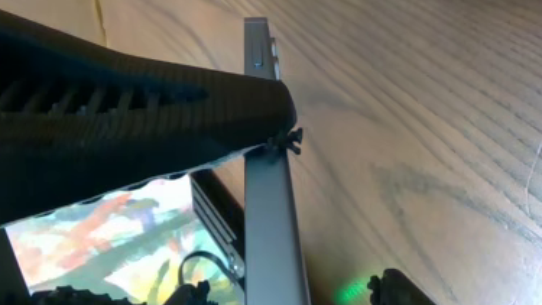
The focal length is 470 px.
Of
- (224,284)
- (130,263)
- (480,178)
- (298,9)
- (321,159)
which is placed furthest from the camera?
(130,263)

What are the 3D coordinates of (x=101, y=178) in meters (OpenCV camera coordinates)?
(-0.024, 0.004, 0.067)

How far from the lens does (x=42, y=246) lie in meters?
0.937

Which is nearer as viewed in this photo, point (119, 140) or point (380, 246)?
point (119, 140)

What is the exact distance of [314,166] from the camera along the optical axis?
1.022ft

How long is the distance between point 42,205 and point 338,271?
28.8 cm

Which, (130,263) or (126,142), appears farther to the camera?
(130,263)

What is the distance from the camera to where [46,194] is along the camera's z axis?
64 mm

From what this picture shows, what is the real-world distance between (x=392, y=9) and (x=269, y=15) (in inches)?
4.29

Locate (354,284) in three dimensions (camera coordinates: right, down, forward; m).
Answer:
(0.057, 0.089, 0.319)

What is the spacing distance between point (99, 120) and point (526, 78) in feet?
0.490

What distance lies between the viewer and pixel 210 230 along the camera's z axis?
0.495 m

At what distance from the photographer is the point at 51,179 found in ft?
0.209

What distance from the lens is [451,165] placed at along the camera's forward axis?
0.677ft

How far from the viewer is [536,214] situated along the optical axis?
0.582 feet

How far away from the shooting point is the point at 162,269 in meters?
1.180

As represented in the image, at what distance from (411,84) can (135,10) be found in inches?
16.80

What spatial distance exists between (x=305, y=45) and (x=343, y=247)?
136mm

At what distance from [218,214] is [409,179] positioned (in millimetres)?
268

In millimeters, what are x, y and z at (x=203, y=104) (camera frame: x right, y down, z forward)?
(-11, -8, 77)

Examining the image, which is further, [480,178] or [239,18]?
[239,18]

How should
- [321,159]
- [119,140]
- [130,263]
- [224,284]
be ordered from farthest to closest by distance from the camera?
[130,263] → [224,284] → [321,159] → [119,140]

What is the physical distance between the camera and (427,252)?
24.1 cm
